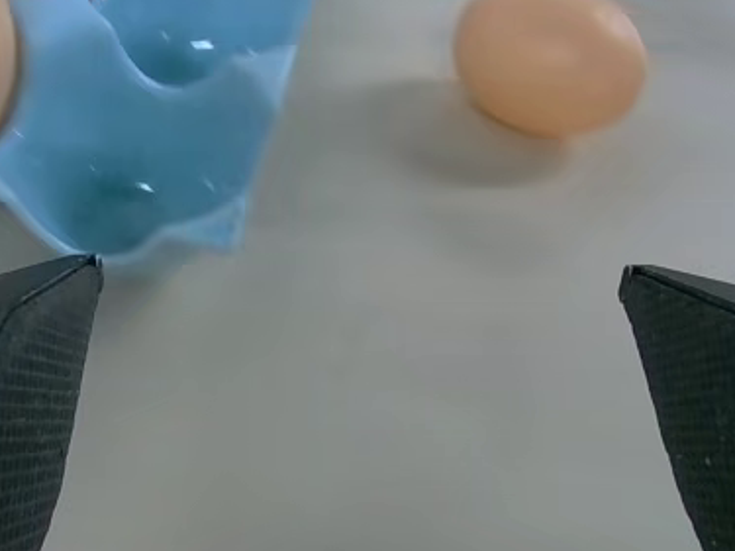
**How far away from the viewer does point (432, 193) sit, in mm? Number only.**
181

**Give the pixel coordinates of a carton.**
(169, 95)

